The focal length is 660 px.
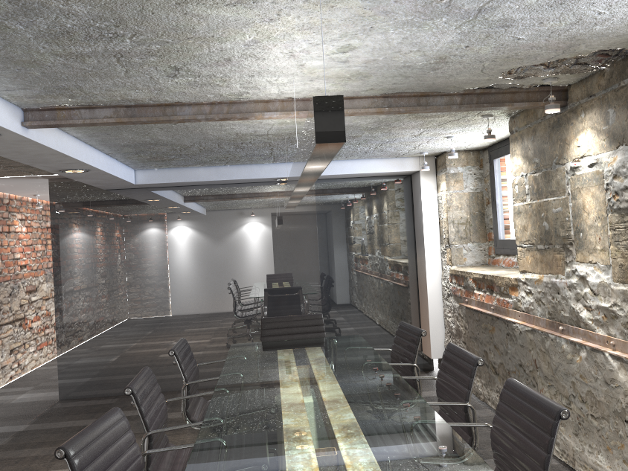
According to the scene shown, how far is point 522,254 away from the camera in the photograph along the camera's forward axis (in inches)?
169

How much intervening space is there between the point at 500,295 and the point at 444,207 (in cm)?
153

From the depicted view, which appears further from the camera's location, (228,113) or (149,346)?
(149,346)

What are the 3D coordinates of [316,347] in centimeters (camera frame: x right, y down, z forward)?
(2, 72, 429)

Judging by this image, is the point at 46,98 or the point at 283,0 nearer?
the point at 283,0

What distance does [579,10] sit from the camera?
89.3 inches

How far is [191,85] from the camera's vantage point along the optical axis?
306 cm

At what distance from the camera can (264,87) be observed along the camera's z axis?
318 centimetres

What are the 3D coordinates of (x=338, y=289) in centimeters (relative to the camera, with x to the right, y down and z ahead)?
(25, 55, 666)

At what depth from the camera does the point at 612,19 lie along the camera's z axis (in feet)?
7.84

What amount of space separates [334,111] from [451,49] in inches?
52.3

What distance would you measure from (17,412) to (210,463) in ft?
13.0

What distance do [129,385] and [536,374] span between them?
259cm

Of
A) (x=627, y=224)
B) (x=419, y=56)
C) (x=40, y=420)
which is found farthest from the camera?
(x=40, y=420)

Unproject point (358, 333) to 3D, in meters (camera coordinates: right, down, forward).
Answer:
(0.45, 0.99, 6.67)

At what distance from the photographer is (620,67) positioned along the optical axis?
9.77ft

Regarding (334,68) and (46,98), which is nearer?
(334,68)

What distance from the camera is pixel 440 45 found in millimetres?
2611

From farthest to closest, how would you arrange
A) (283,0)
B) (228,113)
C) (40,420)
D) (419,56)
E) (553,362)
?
1. (40,420)
2. (553,362)
3. (228,113)
4. (419,56)
5. (283,0)

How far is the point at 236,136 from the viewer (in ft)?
15.1

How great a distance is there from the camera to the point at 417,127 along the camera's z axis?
4615mm

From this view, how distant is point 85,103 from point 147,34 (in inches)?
45.5

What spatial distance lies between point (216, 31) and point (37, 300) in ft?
14.7
